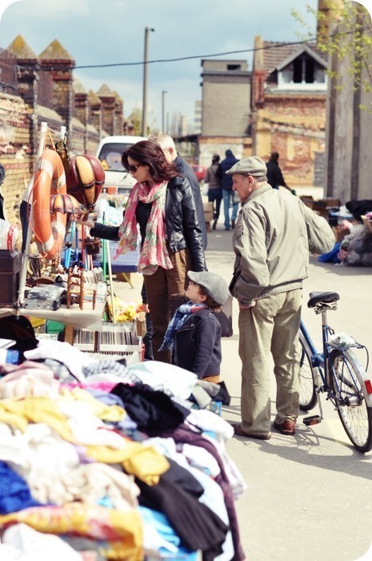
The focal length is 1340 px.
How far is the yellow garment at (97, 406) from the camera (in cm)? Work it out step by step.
Opposite edges: (59, 394), (125, 414)
True span: about 28.6 cm
Apparent span = sqrt((125 - 59)^2 + (414 - 394)^2) = 69 px
Distance from the camera = focal length * true span / apparent span = 1340 * 28.6 / 69 = 555.4 cm
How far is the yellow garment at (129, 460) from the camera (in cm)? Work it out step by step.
Opposite edges: (86, 446), (159, 479)
True span: about 30.5 cm
Apparent span = sqrt((159 - 86)^2 + (479 - 446)^2) = 80 px
Distance from the camera = focal length * true span / apparent span = 1340 * 30.5 / 80 = 510.9 cm
